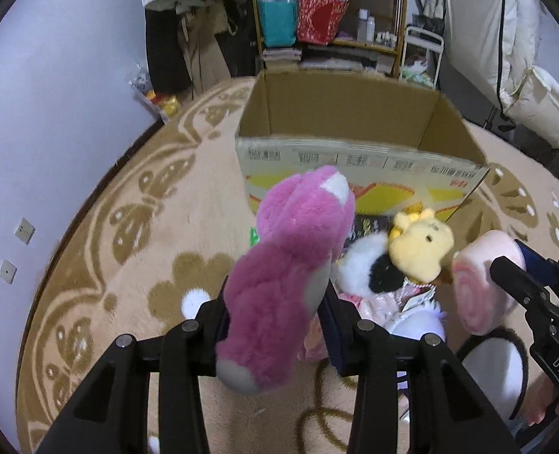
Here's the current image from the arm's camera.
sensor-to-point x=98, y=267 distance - 245 millimetres.
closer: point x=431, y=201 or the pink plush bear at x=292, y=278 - The pink plush bear at x=292, y=278.
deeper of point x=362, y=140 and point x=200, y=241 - Point x=362, y=140.
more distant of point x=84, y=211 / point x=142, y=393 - Point x=84, y=211.
